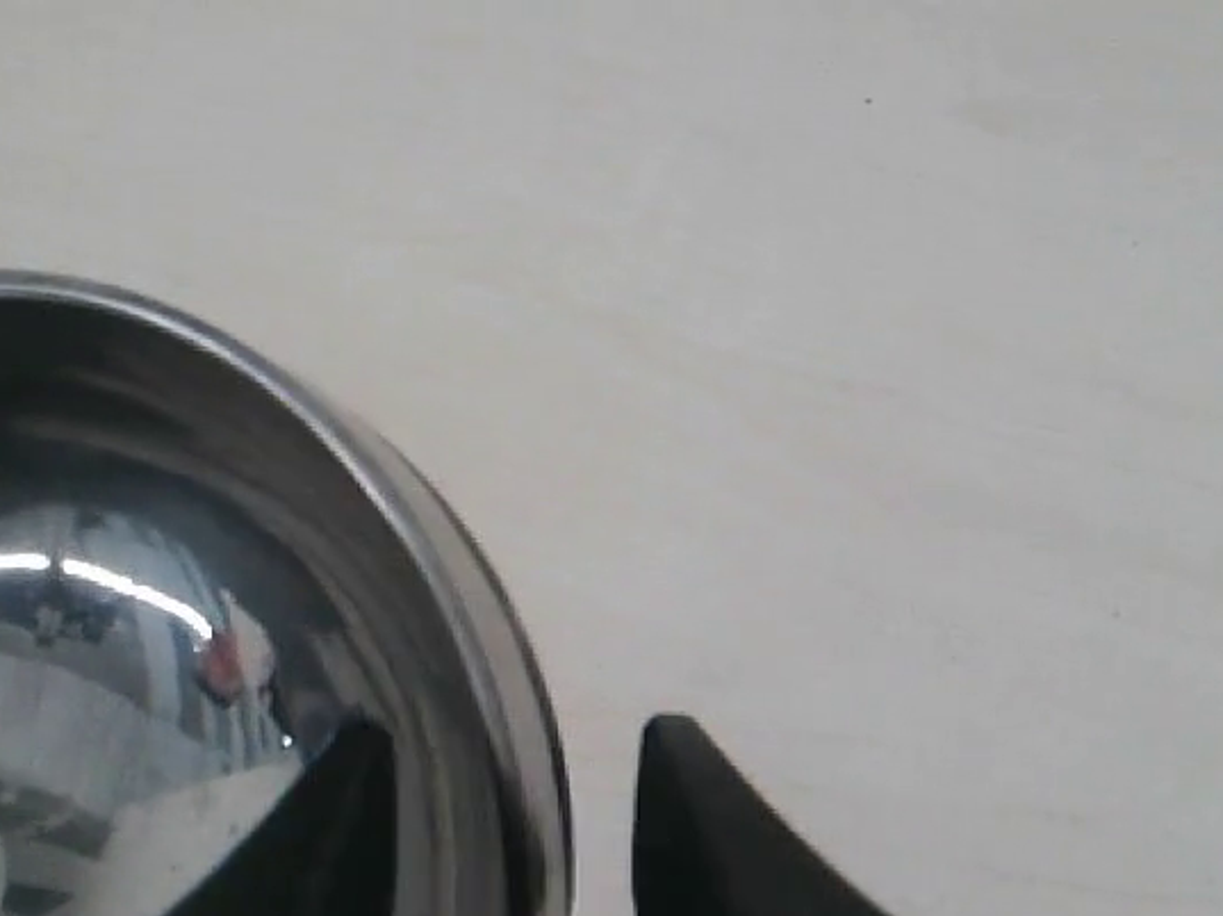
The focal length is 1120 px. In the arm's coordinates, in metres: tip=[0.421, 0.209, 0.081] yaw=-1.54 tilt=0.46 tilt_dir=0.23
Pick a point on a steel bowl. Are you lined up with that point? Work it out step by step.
Steel bowl: pixel (67, 661)
Spot straight below the gripper: (551, 728)
Gap right in the picture ≈ -0.063 m
Gap up in the picture ≈ 0.013 m
Picture right, in the arm's axes = (cos(yaw), sin(yaw)) = (cos(-1.54), sin(-1.54)) = (0.031, -1.000)
Picture up, in the arm's axes = (-sin(yaw), cos(yaw)) = (1.000, 0.031)
Move = gap right × picture right + gap up × picture up = -0.063 × (0.031, -1.000) + 0.013 × (1.000, 0.031) = (0.011, 0.063) m
Goal = tip + move = (0.421, 0.209) + (0.011, 0.063) = (0.432, 0.272) m
Length of the move = √(0.011² + 0.063²) = 0.064 m
Lined up (within 0.02 m)? 0.064 ≥ 0.02, so no
